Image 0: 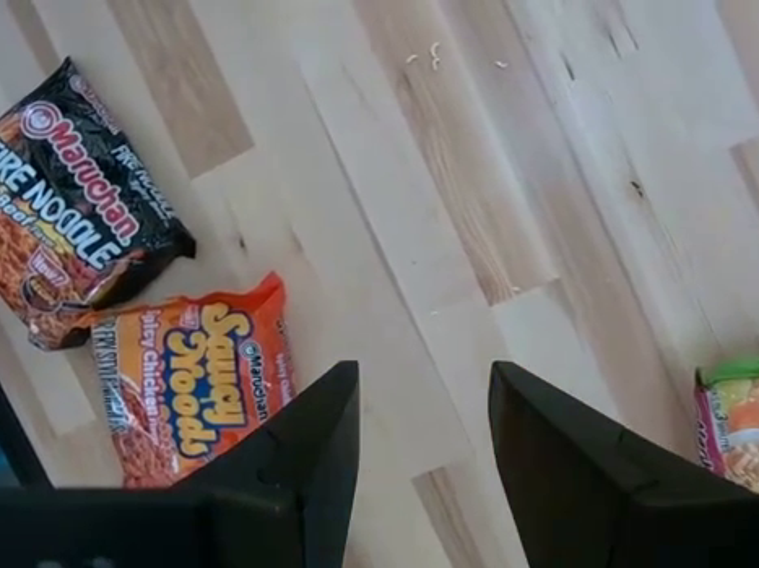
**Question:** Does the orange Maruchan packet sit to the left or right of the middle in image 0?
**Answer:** Left

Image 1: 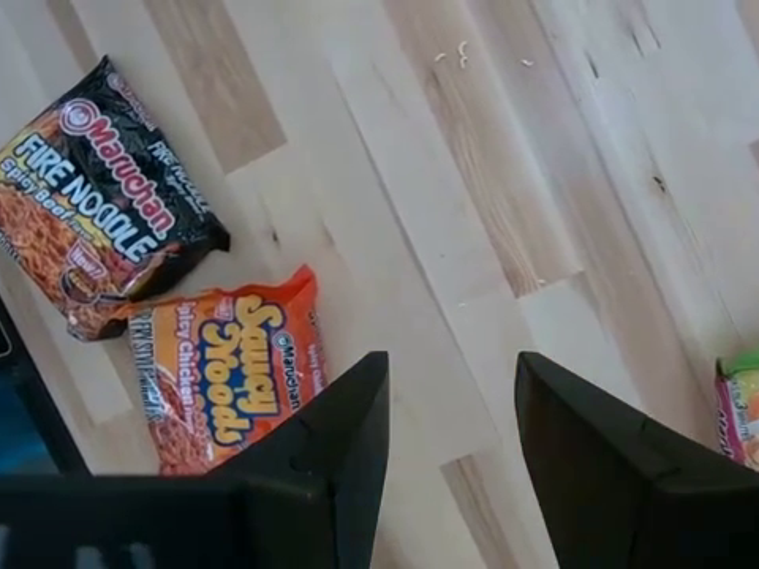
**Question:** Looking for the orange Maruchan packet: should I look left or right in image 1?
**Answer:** Left

